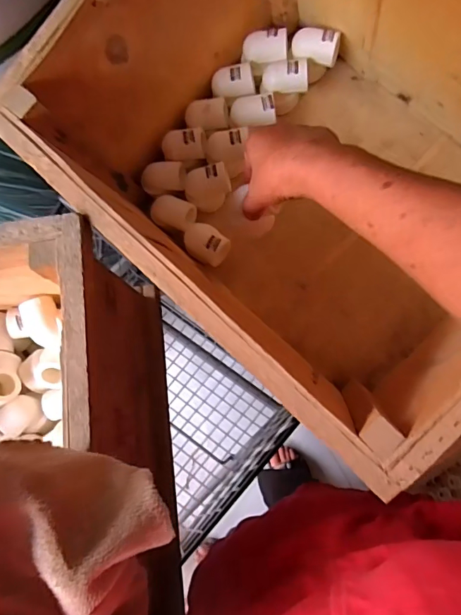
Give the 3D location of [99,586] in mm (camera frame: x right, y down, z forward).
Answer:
(-64, 135, 217)

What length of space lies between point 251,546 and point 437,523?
5.84 inches

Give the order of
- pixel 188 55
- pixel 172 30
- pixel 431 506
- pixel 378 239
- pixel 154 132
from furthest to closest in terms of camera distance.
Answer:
pixel 154 132, pixel 188 55, pixel 172 30, pixel 431 506, pixel 378 239

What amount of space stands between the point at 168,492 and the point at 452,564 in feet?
1.21

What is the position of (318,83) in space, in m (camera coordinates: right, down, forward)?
(0.111, -0.282, 0.562)

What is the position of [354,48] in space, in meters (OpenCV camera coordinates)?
(0.145, -0.303, 0.522)

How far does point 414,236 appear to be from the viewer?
0.25 m

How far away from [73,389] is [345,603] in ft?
0.68

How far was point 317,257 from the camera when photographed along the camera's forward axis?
53.0cm

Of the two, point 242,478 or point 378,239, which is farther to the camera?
point 242,478

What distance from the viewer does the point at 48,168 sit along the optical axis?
0.35 meters

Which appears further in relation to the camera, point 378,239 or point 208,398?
point 208,398

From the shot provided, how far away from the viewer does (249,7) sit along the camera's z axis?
1.668 feet

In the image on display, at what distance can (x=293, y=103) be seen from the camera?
0.56 m

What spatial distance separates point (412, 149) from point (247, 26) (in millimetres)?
245

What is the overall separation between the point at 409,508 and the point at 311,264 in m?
0.28

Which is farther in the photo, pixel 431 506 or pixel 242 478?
pixel 242 478

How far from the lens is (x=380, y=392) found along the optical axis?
495 millimetres

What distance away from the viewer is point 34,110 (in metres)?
0.36

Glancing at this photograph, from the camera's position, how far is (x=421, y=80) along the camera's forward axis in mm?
482

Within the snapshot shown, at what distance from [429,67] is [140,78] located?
29.5cm

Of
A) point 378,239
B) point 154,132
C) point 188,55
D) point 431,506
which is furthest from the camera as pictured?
point 154,132

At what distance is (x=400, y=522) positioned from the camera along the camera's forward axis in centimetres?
33.4
